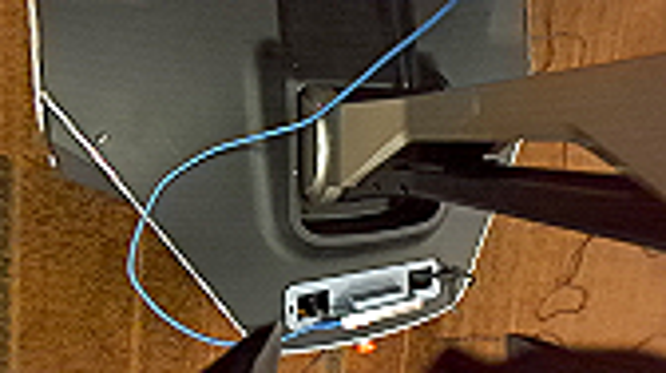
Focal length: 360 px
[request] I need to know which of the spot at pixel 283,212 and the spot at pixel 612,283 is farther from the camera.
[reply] spot at pixel 612,283
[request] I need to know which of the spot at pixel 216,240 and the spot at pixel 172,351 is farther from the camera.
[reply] spot at pixel 172,351
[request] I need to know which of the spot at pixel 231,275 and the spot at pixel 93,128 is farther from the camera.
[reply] spot at pixel 231,275
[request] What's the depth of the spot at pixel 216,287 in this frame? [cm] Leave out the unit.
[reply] 38.2
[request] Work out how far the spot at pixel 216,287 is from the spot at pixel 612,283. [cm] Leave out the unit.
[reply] 148.9
